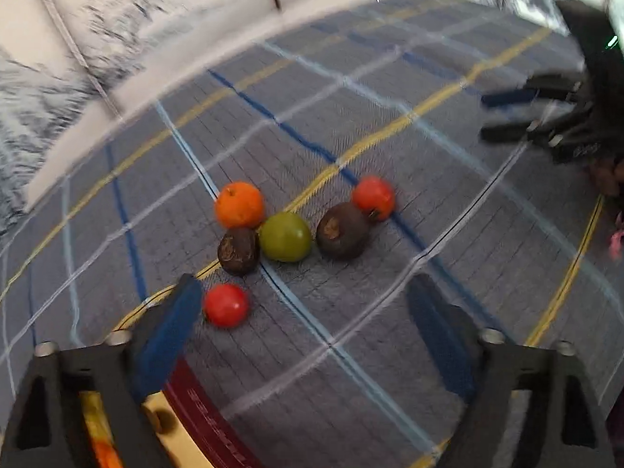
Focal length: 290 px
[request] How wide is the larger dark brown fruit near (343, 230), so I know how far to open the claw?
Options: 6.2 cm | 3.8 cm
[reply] 3.8 cm
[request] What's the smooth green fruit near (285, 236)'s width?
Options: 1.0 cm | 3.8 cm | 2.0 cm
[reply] 3.8 cm
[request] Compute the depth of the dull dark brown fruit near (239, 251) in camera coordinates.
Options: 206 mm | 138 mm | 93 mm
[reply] 206 mm
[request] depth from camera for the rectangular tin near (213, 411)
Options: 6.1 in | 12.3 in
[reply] 6.1 in
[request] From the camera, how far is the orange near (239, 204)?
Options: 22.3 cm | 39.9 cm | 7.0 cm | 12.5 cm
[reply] 22.3 cm
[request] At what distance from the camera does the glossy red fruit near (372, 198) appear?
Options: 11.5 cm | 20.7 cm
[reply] 20.7 cm
